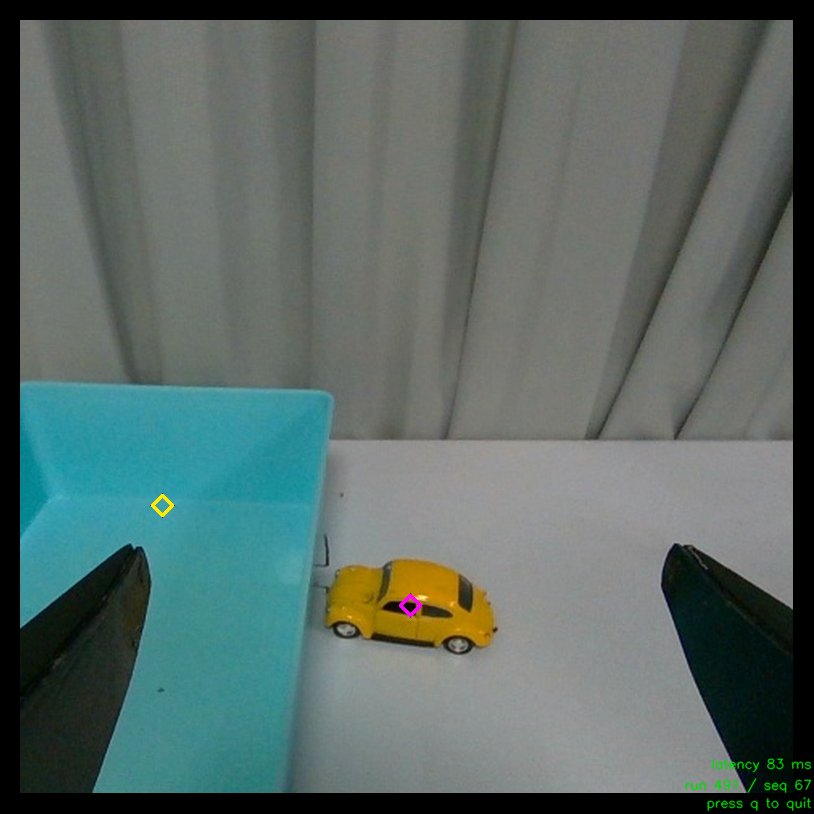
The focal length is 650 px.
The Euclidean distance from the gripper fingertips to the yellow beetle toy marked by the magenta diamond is 30.4 cm.
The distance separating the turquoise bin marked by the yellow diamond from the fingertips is 43.9 cm.
